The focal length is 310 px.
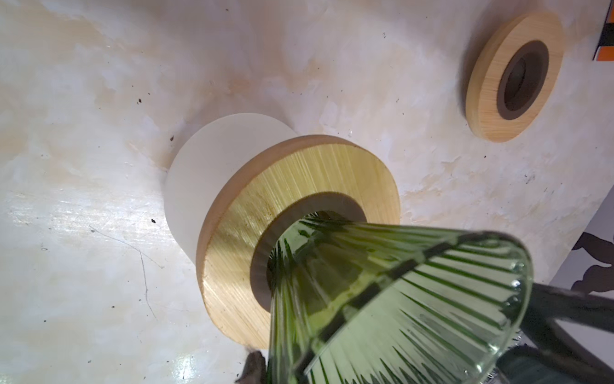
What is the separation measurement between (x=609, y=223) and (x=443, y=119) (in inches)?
21.09

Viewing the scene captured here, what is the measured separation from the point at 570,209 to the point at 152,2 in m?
0.615

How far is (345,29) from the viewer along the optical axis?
21.4 centimetres

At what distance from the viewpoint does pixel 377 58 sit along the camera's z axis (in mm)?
236

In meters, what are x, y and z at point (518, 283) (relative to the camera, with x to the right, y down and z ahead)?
(0.067, 0.028, 0.109)

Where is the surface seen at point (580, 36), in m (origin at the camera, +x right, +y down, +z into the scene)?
(0.274, -0.148, 0.354)

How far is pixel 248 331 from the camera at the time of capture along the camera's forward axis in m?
0.136

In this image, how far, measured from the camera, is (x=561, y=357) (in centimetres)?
10.8

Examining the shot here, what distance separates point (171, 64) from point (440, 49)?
21.1 cm

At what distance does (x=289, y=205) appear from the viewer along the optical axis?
121mm

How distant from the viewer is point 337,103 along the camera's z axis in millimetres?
234

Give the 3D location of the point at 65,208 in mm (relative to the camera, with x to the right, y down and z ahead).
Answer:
(-142, 9, 164)

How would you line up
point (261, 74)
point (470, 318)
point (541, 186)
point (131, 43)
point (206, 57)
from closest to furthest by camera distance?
point (470, 318) → point (131, 43) → point (206, 57) → point (261, 74) → point (541, 186)

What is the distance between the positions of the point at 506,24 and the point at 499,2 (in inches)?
1.12

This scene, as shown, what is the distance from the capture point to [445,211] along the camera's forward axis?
359mm

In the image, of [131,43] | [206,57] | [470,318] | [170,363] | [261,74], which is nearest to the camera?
[470,318]

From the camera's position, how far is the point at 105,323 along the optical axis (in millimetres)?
204

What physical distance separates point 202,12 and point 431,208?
11.07 inches

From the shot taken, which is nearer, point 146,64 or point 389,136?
point 146,64

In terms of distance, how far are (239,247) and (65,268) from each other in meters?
0.142

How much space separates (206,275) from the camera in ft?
0.374

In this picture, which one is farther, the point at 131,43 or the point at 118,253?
the point at 118,253

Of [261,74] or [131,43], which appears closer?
[131,43]
